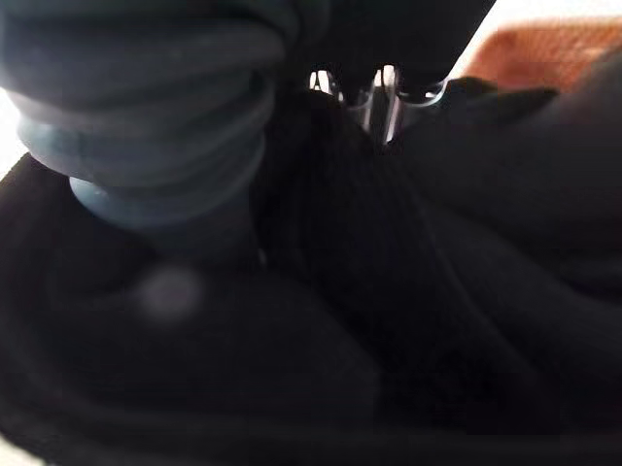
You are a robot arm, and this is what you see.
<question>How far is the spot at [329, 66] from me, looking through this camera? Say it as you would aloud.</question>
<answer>Seventy-six millimetres.</answer>
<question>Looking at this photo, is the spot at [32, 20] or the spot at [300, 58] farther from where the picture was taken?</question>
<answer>The spot at [300, 58].</answer>
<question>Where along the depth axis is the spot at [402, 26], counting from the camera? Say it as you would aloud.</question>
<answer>Sixty-six millimetres.</answer>
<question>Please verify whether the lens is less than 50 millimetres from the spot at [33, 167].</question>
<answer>No.</answer>
